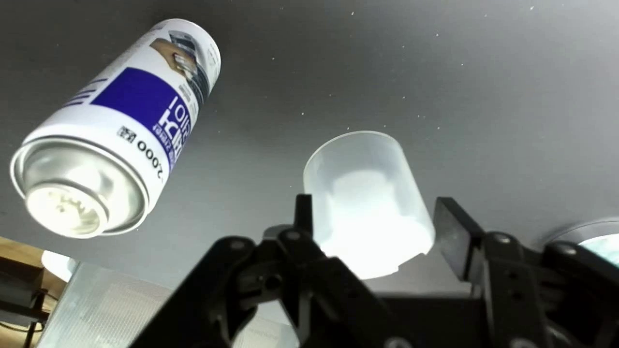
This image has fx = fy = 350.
the surface at (x=523, y=219) z-depth (mm): 420
the surface at (x=355, y=34) ↔ the surface at (x=535, y=158) distance (mm): 231
the surface at (x=56, y=141) / the surface at (x=263, y=188) distance (mm): 246
camera-to-surface at (x=263, y=188) distance (mm): 388
the surface at (x=355, y=34) depth estimate (mm): 284
